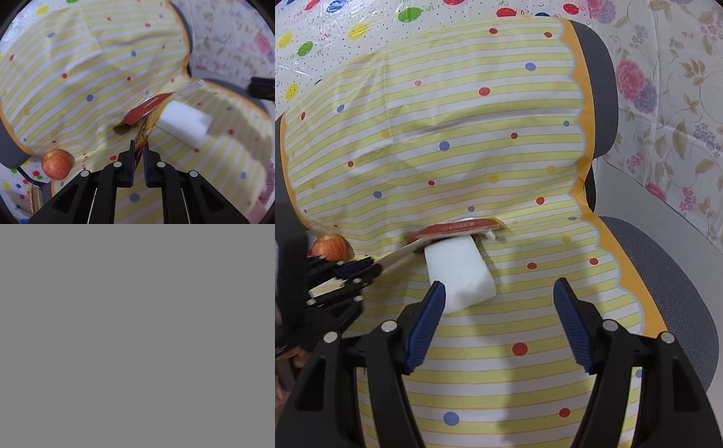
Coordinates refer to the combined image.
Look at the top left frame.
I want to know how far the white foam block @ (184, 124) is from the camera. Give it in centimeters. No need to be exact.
about 17 centimeters
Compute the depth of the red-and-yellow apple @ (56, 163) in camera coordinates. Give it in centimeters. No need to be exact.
about 16 centimeters
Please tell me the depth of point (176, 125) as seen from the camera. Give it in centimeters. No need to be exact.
about 18 centimeters
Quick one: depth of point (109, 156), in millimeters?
about 204 millimeters
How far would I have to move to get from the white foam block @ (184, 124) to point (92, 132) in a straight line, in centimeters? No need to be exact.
about 19 centimeters
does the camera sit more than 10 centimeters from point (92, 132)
yes
